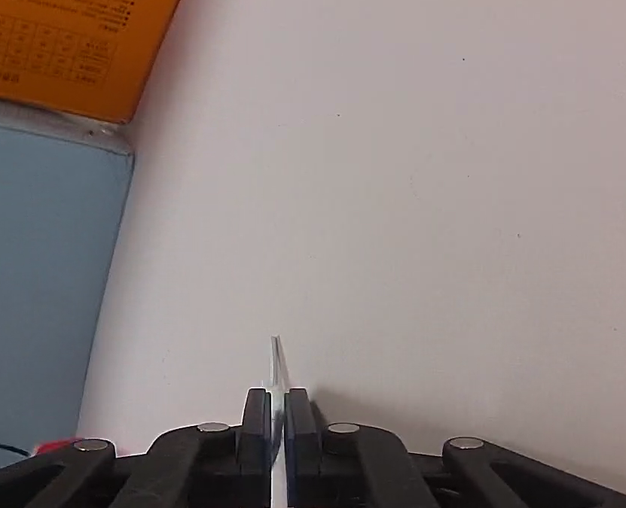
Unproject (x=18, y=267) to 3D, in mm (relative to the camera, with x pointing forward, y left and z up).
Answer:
(376, 217, -9)

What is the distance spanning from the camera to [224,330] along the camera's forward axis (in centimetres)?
22.6

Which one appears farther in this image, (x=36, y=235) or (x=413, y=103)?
(x=36, y=235)

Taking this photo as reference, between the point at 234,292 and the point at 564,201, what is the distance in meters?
0.147

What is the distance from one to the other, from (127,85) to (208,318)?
0.257 metres

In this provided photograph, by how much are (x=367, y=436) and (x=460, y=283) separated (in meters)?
0.046

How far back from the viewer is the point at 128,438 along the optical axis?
31.4 centimetres

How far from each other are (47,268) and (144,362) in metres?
0.139

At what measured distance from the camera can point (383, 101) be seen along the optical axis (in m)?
0.161

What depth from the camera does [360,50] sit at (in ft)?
0.577

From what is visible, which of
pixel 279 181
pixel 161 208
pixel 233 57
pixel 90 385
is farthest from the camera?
pixel 90 385

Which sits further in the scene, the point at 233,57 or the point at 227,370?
the point at 233,57

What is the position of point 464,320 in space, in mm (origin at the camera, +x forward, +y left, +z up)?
(122, -34, -15)

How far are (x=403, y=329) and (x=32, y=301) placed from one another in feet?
1.133

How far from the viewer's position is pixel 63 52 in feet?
1.241

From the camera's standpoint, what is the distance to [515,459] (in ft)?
0.279

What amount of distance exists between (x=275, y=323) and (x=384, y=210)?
6.3 centimetres

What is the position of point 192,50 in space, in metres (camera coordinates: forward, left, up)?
(0.330, 0.074, 0.128)

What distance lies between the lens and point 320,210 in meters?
0.181

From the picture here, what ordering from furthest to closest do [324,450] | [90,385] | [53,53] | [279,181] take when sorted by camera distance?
[90,385]
[53,53]
[279,181]
[324,450]

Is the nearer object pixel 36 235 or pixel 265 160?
pixel 265 160

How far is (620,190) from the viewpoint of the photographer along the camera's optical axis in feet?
0.308

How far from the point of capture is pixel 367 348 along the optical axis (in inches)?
5.84
